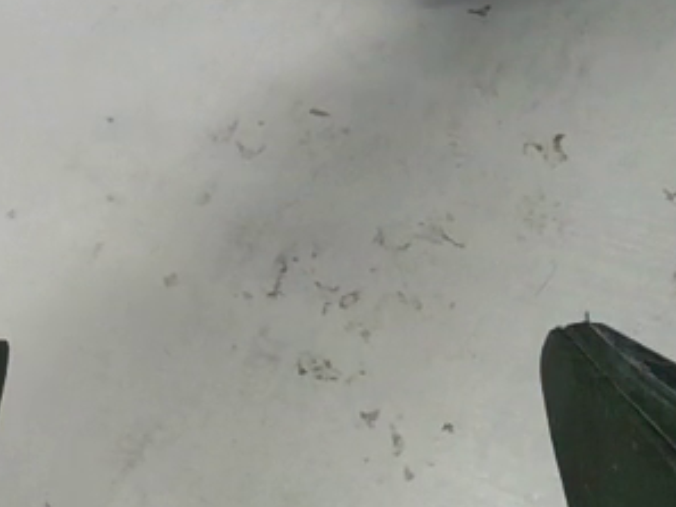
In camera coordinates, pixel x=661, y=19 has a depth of 42.8 cm.
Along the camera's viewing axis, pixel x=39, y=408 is 46.9 cm out.
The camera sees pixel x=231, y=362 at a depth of 43.4 cm.
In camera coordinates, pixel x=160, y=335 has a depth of 46.0 cm.
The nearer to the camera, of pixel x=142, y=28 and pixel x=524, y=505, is pixel x=524, y=505.
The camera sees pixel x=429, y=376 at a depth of 38.9 cm.
